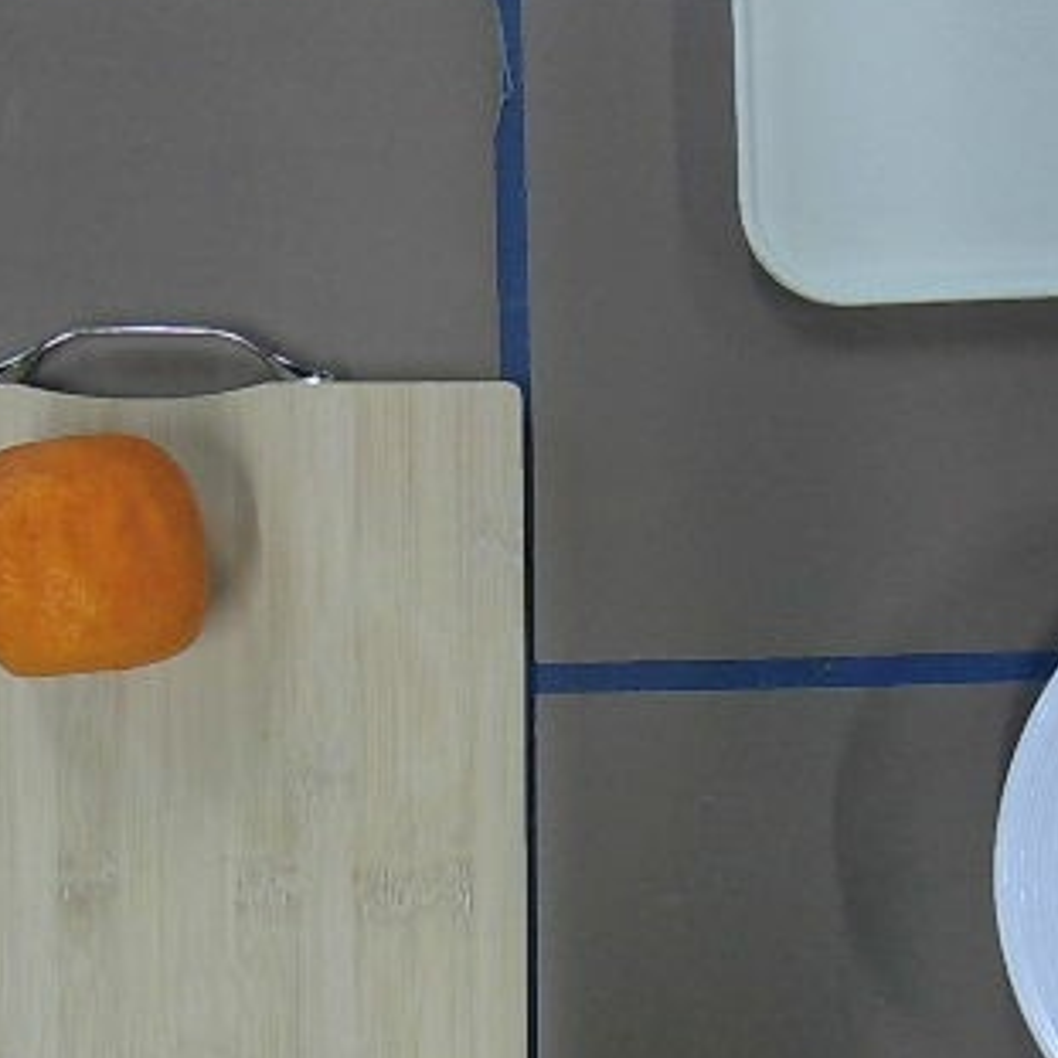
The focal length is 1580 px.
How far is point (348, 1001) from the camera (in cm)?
51.1
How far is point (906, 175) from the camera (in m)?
0.507
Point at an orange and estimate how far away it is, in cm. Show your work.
Pixel: (83, 556)
Edges: (68, 436), (98, 672)
Apparent span = √((98 - 68)² + (672 - 436)²) = 238 px
True span ≈ 6.7 cm
Distance = focal length × true span / apparent span = 1580 × 6.7 / 238 = 44.5 cm
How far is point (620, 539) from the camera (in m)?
0.515
